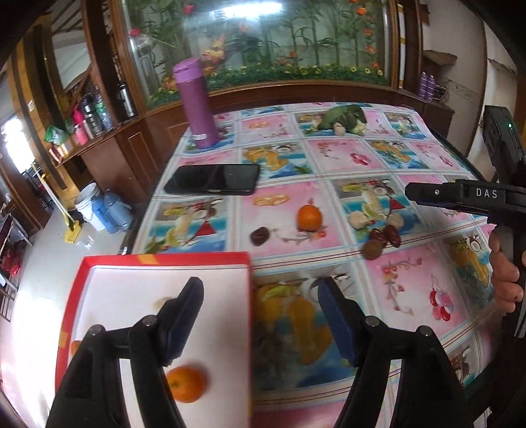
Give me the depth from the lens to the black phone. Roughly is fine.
From the viewpoint of this photo, the black phone is 13 inches away.
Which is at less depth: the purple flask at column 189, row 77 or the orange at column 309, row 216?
From the camera's viewpoint, the closer of the purple flask at column 189, row 77 and the orange at column 309, row 216 is the orange.
